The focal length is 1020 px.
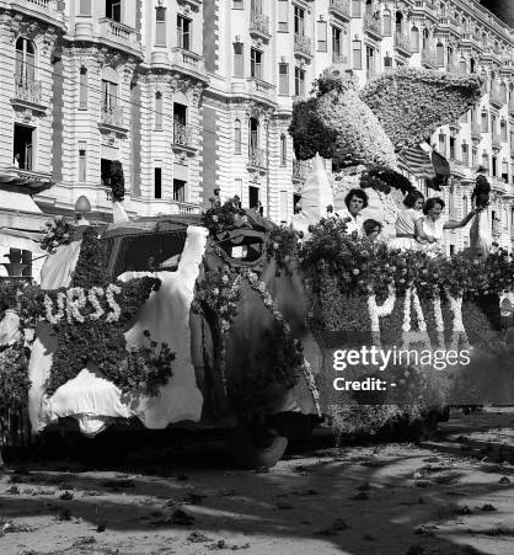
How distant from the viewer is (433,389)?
402 inches

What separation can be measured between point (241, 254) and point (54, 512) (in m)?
3.17

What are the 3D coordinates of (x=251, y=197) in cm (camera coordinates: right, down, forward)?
(-27, -386, 4913)

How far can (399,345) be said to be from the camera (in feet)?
32.0

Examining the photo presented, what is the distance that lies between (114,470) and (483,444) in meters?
4.18

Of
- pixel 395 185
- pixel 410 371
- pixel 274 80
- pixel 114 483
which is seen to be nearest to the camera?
pixel 114 483

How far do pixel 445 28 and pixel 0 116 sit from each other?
42182 millimetres

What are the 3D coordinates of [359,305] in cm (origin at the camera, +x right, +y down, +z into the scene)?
(95, 26, 944)

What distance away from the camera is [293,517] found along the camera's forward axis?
692cm

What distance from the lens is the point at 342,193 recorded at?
37.2 ft

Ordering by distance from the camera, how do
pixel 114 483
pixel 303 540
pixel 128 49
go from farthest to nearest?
pixel 128 49 > pixel 114 483 > pixel 303 540

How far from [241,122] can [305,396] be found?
130 ft

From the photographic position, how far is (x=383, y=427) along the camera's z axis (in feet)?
34.6

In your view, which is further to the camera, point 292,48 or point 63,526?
point 292,48

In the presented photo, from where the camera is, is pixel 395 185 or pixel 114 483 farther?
pixel 395 185

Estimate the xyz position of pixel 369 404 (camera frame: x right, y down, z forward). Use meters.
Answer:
(1.05, 1.18, 9.50)

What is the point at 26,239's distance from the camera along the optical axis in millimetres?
21825

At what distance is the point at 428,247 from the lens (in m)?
10.6

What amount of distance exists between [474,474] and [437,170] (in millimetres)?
4494

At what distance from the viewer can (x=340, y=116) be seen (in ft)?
37.0

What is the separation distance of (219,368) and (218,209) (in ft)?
4.49

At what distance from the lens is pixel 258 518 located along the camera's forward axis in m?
6.86
